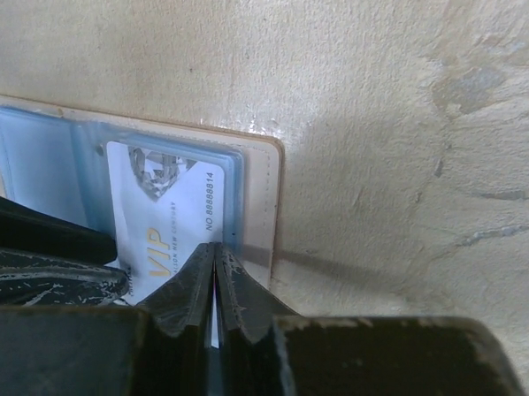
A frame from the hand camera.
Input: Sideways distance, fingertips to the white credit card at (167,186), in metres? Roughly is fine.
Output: left: 0.02
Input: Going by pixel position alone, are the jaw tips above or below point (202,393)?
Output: above
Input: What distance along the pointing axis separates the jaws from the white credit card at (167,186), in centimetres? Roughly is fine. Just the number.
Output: 2
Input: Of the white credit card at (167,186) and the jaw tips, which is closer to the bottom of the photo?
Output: the jaw tips
